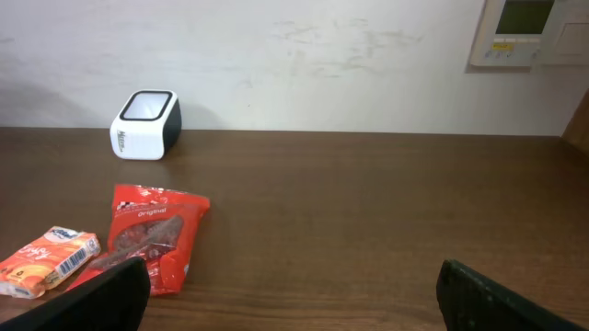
Prompt: Which gripper side, left or right, should face away from the orange pack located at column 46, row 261 for a sideways push, as the camera sees it?
Response: right

Prompt: Which side of centre would the barcode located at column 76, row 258 appear on in a copy of this photo wrongly mirrored left-to-right once, left or right?
Response: right

Prompt: If the image centre were the origin and the x-axis pointed right, would the barcode's x value be negative or positive?
Response: negative

Prompt: Turn this photo upside down. Is the orange pack then to the right or left of the gripper?
Response: right

